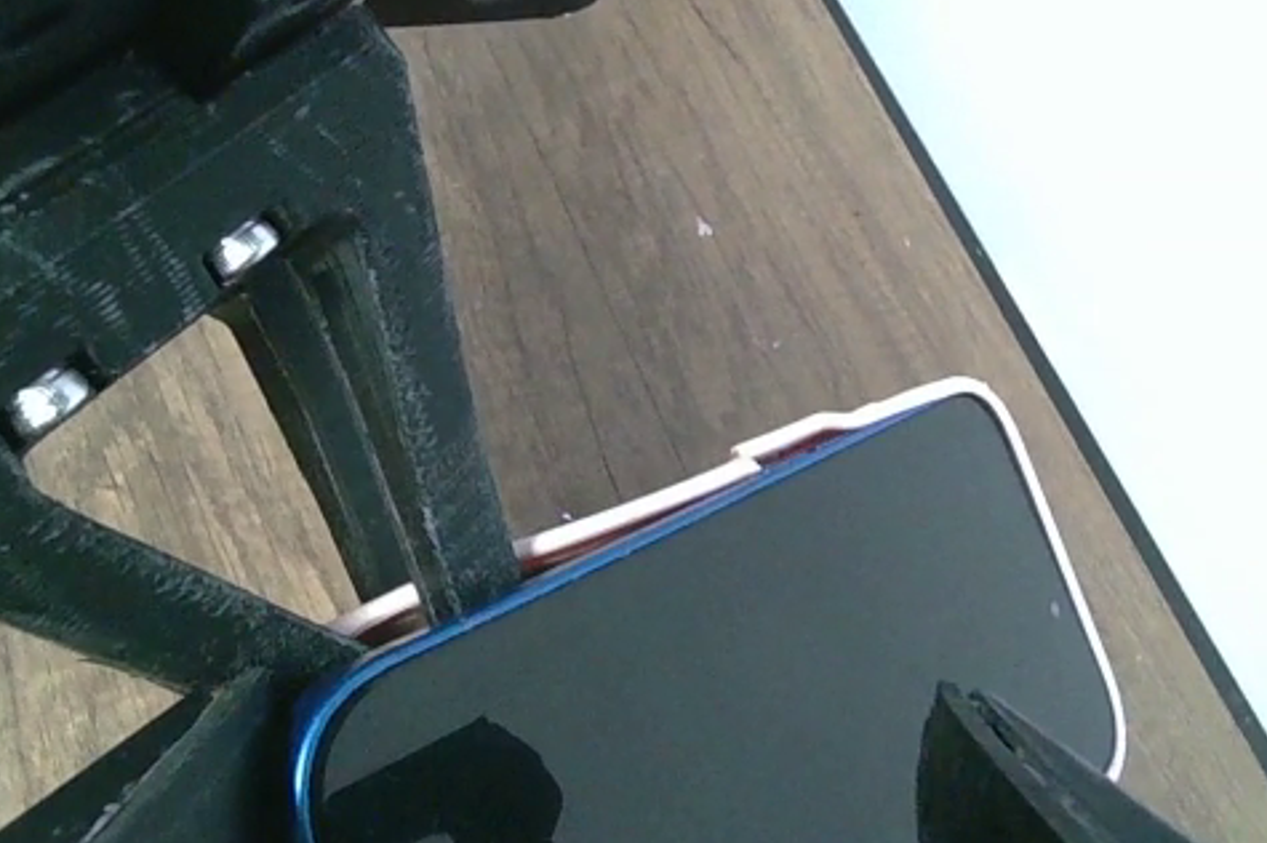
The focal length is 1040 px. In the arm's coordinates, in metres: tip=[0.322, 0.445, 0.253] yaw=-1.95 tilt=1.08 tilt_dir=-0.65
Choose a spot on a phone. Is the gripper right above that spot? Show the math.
Phone: pixel (617, 793)
Going straight down, the gripper lands at: (561, 783)
Error right in the picture ≈ 0.008 m
Error up in the picture ≈ 0.000 m
Picture right, in the arm's axes = (cos(yaw), sin(yaw)) = (cos(-1.95), sin(-1.95)) = (-0.370, -0.929)
Picture up, in the arm's axes = (-sin(yaw), cos(yaw)) = (0.929, -0.370)
Move = error right × picture right + error up × picture up = 0.008 × (-0.370, -0.929) + 0.000 × (0.929, -0.370) = (-0.003, -0.007) m
New position = tip + move = (0.322, 0.445) + (-0.003, -0.007) = (0.319, 0.438) m
Distance to move = √((-0.003)² + (-0.007)²) = 0.008 m
Lined up (within 0.02 m)? 0.008 < 0.02, so yes
